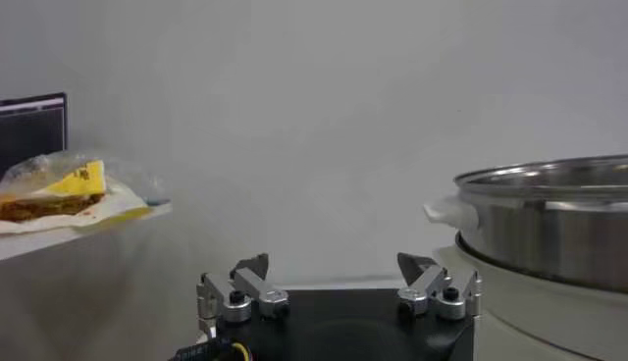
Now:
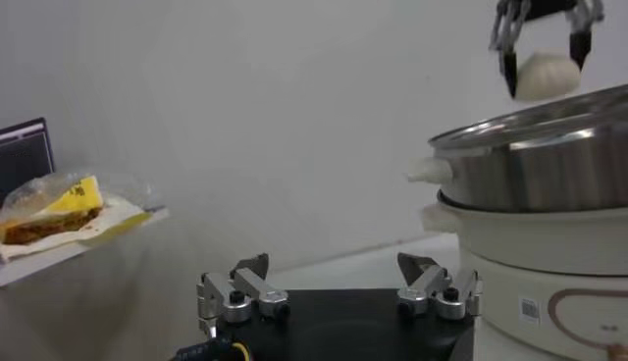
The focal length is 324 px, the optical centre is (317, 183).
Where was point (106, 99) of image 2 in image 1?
[129, 84]
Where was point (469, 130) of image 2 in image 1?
[500, 173]
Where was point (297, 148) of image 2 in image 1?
[312, 162]
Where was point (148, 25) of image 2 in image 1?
[182, 18]
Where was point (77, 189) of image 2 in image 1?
[81, 172]
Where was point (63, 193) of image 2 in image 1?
[66, 174]
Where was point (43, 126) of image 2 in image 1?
[63, 101]
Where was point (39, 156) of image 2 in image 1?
[54, 130]
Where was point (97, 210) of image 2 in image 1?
[99, 195]
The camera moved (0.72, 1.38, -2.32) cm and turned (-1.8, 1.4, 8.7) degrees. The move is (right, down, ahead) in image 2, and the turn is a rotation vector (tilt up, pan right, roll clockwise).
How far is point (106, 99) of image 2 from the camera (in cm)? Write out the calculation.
Match in image 1: (129, 84)
Lens distortion: small
Corrected for the turn = (129, 84) rotated by (1.8, -1.4, -8.7) degrees = (103, 102)
Parallax in x = 103 - 106 = -3 px, too small to triangulate
Estimated depth: about 72.8 cm
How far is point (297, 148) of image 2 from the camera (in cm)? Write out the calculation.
Match in image 1: (312, 162)
Lens distortion: small
Corrected for the turn = (312, 162) rotated by (1.8, -1.4, -8.7) degrees = (300, 153)
Parallax in y = 153 - 148 = 5 px, too small to triangulate
Estimated depth: about 69.8 cm
